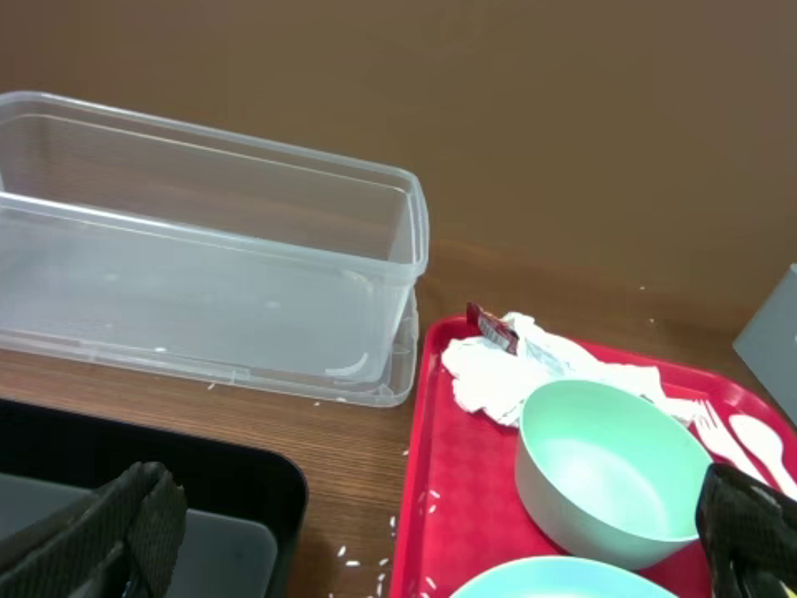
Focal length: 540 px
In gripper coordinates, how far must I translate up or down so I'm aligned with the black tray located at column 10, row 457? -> down: 10.6 centimetres
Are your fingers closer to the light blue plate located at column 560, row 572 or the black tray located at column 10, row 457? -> the light blue plate
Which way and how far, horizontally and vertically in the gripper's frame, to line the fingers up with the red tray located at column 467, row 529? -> right: 1.4 centimetres, down: 16.8 centimetres
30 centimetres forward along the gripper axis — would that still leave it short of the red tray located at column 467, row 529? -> no
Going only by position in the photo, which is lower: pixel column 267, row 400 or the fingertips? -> the fingertips
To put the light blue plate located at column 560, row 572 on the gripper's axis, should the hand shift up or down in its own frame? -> down
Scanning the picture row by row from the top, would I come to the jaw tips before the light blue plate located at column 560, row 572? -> yes
